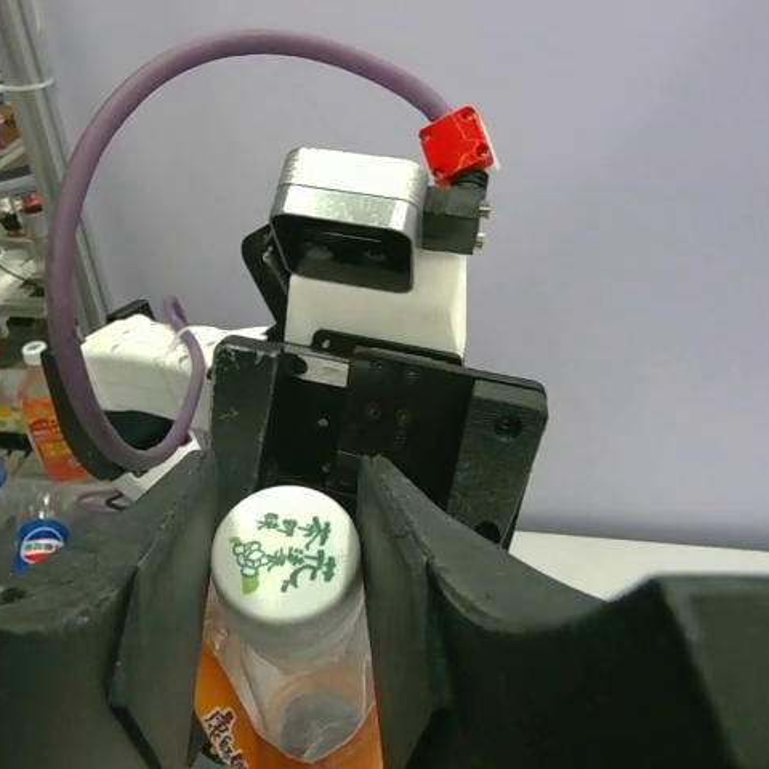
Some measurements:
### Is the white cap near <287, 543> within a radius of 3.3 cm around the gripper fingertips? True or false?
True.

